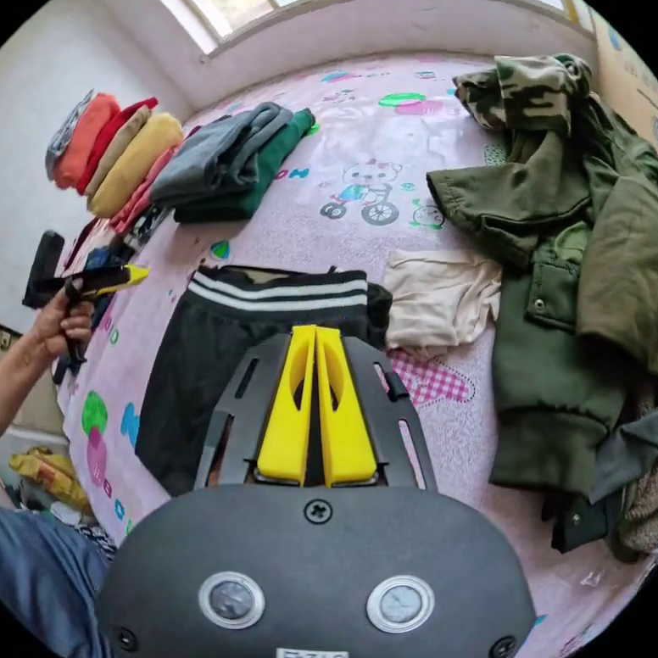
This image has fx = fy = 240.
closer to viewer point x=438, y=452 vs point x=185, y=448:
Point x=438, y=452
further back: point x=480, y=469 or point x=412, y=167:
Point x=412, y=167
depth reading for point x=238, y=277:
36.8 cm
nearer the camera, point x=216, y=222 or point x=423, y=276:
Point x=423, y=276
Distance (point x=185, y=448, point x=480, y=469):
40.1 cm
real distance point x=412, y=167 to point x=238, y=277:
39.4 cm
